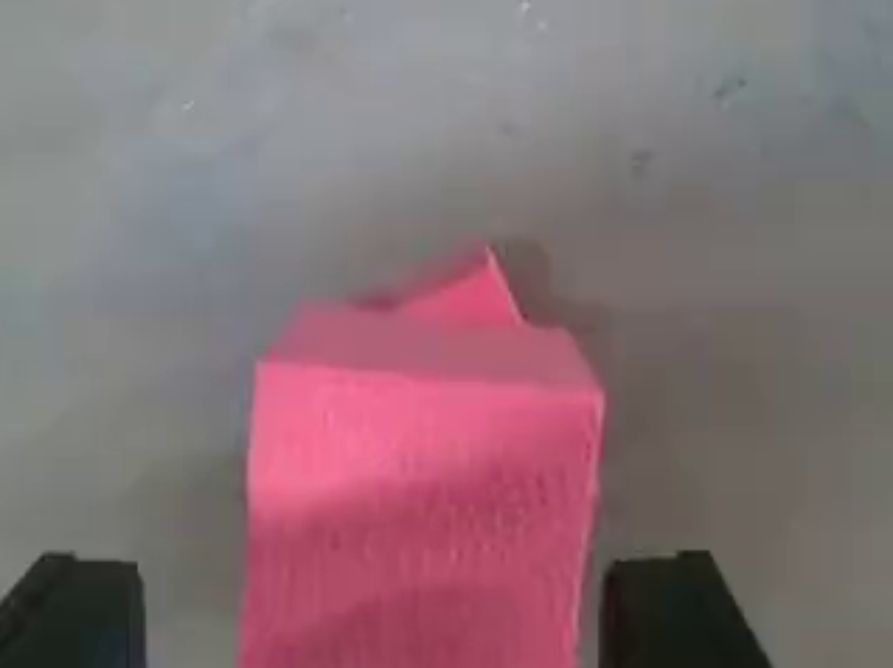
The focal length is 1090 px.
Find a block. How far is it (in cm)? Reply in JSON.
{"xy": [425, 447], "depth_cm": 18.1}
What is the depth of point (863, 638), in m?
0.31
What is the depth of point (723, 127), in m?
0.30
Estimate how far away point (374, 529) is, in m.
0.18
